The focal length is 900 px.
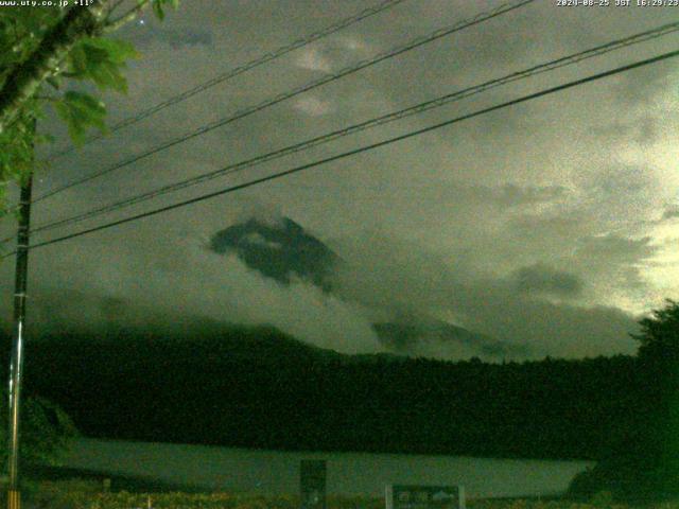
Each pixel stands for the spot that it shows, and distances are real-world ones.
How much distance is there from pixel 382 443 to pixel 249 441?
8.43 m

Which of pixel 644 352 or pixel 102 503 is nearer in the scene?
pixel 102 503

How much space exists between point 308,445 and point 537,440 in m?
18.9

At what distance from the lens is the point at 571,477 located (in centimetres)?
2745

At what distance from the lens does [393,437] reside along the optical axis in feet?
183

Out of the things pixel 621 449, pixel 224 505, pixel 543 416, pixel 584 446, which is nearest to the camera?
pixel 224 505

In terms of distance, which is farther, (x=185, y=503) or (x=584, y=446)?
(x=584, y=446)

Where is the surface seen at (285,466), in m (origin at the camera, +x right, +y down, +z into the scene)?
(-2.02, 7.97, 33.75)

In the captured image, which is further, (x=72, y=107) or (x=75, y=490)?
(x=75, y=490)

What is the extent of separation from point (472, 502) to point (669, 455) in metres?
7.16

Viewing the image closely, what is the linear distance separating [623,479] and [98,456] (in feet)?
96.3

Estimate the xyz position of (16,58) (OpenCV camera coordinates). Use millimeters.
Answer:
(-1540, -933, 4270)

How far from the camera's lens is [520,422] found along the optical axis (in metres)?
43.4

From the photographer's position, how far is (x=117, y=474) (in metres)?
33.4

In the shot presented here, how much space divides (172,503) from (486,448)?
28135mm

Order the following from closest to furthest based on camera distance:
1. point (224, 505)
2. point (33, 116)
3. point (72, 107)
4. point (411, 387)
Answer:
point (72, 107), point (33, 116), point (224, 505), point (411, 387)

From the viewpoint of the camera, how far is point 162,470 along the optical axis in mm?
34344

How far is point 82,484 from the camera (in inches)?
912

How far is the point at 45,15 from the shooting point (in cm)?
386

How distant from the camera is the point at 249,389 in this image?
66.2m

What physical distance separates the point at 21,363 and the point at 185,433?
40.9 m

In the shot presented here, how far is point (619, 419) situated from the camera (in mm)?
24281

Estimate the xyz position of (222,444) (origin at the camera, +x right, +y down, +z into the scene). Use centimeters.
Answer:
(-736, 1195, 5622)
